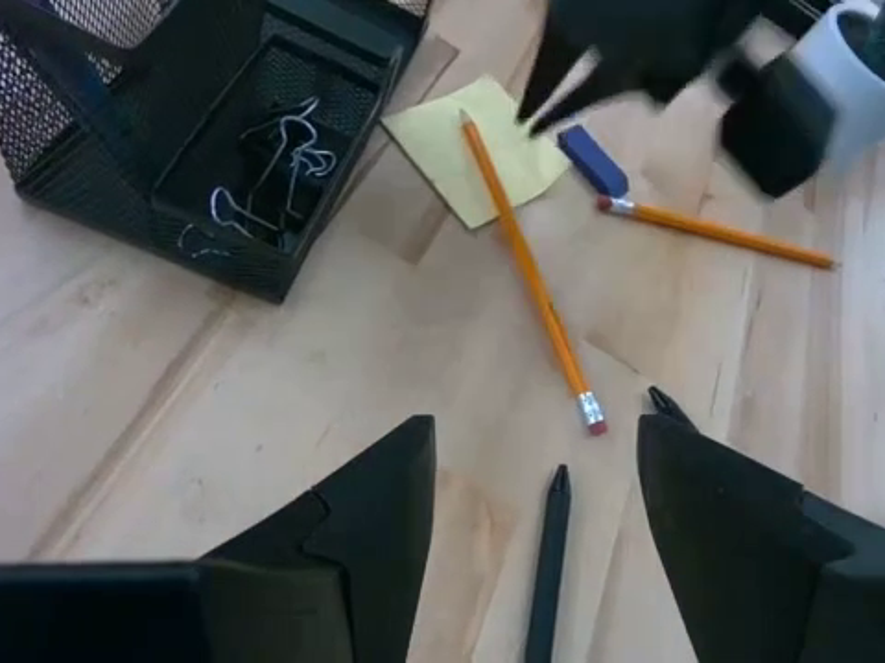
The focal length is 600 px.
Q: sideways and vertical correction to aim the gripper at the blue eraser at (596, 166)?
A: 2.1 inches right and 1.2 inches up to line up with the blue eraser at (596, 166).
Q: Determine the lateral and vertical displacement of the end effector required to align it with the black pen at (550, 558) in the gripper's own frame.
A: Approximately 0.6 inches right and 4.2 inches down.
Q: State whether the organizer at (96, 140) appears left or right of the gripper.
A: Left, I think.
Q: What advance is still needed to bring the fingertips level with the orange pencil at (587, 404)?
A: Around 5.9 inches to go.
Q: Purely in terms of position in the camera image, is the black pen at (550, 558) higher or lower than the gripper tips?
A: The black pen at (550, 558) is lower in the camera image.
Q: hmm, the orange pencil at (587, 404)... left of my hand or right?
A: That's right.
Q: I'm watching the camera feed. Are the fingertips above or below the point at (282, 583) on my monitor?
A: The fingertips appear above the point at (282, 583) in the photo.
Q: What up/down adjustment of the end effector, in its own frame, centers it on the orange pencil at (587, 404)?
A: The gripper's vertical error to the orange pencil at (587, 404), expressed in its own frame, is 2.6 inches down.
